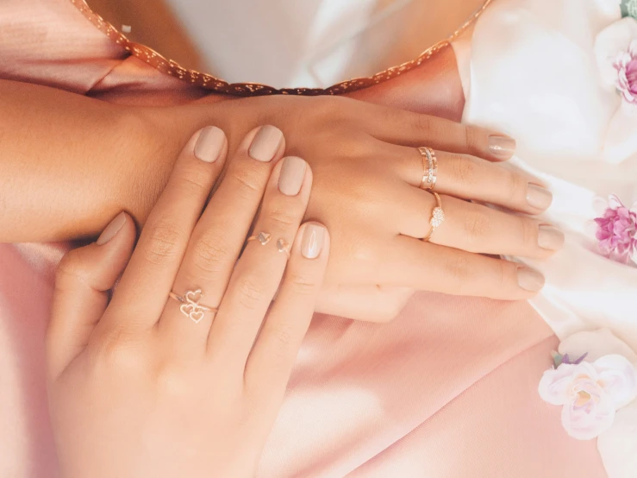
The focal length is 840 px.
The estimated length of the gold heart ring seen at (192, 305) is 1.7 cm.
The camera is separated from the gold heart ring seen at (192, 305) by 29.9 cm.
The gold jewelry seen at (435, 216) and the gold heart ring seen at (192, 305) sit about 9.9 cm from each other.
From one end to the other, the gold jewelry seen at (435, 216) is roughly 1.8 cm.
